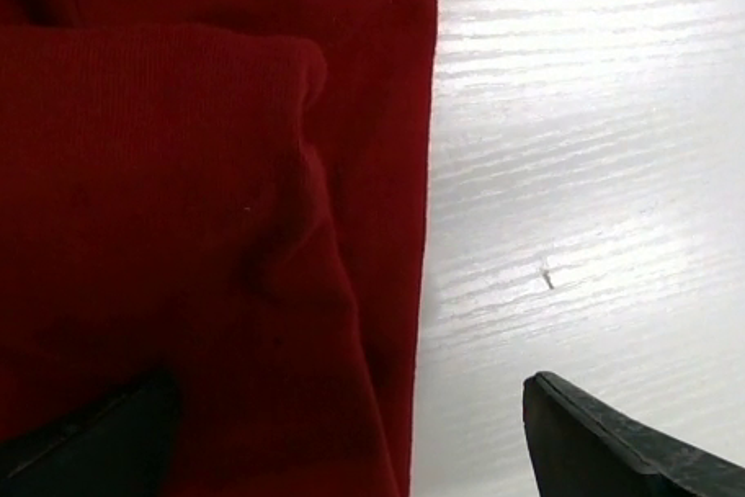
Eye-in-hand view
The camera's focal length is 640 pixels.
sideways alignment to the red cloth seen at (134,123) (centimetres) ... left by 3.9
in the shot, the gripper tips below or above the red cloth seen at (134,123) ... below
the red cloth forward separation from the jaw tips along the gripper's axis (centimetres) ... 2.2
